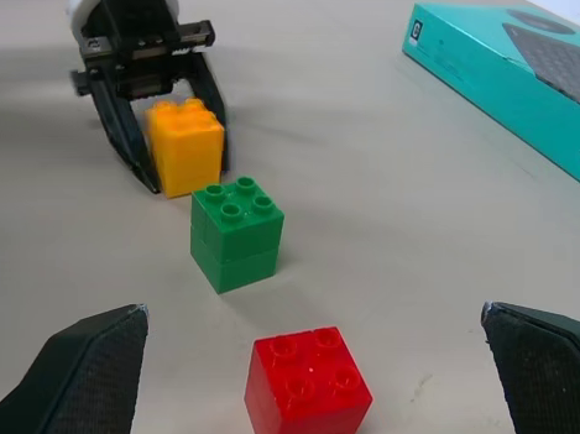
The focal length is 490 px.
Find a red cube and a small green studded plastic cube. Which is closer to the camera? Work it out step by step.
Red cube: at (307, 393), depth ≈ 14.7 cm
Small green studded plastic cube: at (239, 223), depth ≈ 20.4 cm
Depths: 14.7 < 20.4
Answer: red cube
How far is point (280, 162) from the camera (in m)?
0.300
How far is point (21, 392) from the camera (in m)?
0.065
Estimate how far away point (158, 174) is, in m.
0.264
